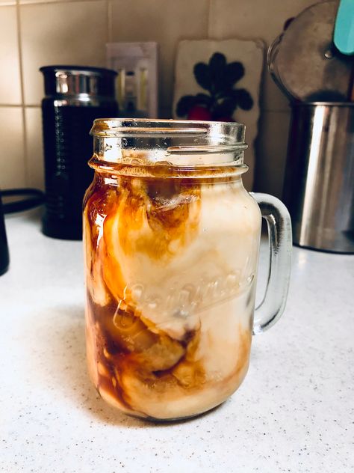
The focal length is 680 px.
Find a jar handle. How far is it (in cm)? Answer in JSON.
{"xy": [276, 261], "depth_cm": 34.8}
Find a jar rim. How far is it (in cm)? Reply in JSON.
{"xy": [172, 129], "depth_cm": 28.8}
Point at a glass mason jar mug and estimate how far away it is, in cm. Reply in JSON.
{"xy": [175, 265], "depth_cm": 29.1}
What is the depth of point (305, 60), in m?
0.521
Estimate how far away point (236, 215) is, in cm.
29.9
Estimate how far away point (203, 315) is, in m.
0.301
